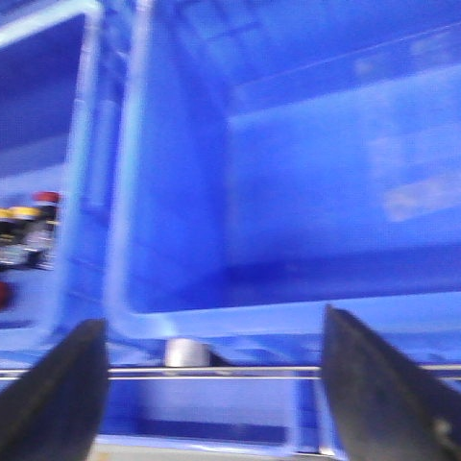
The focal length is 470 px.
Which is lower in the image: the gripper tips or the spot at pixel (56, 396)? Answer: the spot at pixel (56, 396)
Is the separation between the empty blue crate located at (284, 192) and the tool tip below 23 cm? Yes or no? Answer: no
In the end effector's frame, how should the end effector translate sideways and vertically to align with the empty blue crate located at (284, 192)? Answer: right: 7.4 cm and down: 6.8 cm
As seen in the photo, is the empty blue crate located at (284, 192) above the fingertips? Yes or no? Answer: yes
